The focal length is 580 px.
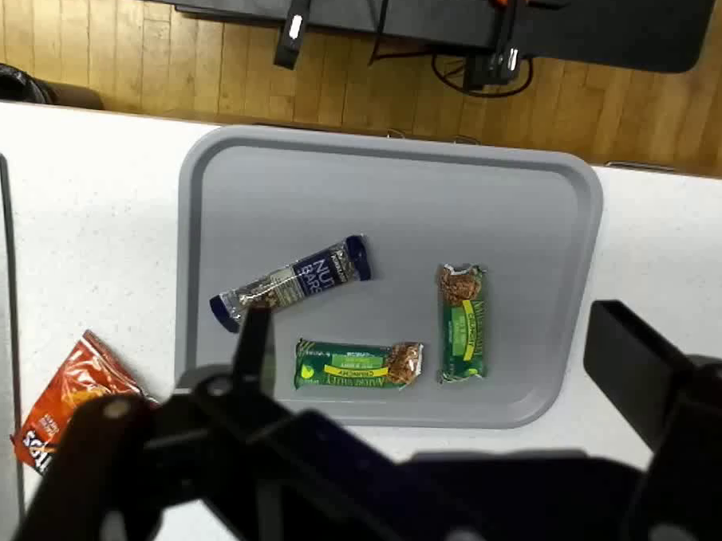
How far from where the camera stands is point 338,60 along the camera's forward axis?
1.37 meters

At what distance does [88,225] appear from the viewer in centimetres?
53.5

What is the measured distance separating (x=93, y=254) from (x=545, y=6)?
19.58 inches

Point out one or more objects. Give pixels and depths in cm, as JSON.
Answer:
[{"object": "nut bar", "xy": [317, 277], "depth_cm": 56.6}]

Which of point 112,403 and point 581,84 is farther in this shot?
point 581,84

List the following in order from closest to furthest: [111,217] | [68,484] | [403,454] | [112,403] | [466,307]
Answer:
[68,484] → [112,403] → [111,217] → [466,307] → [403,454]

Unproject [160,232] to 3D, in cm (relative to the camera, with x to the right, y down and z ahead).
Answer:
(-19.3, -3.7, 54.9)

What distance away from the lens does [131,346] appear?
57.9 centimetres

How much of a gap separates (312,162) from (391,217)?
9.7 centimetres

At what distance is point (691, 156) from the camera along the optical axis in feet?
5.20

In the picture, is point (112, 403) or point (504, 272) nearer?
point (112, 403)

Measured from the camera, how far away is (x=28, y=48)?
1.26 metres

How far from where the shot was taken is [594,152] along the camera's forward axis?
154.2 cm

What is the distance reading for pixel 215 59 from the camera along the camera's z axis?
1.33 metres

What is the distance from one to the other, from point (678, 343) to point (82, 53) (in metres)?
1.29

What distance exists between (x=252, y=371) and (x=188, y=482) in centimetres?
2.4

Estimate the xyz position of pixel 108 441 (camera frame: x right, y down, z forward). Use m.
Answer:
(-0.042, 0.029, 0.096)

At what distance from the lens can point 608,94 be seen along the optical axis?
1.50m
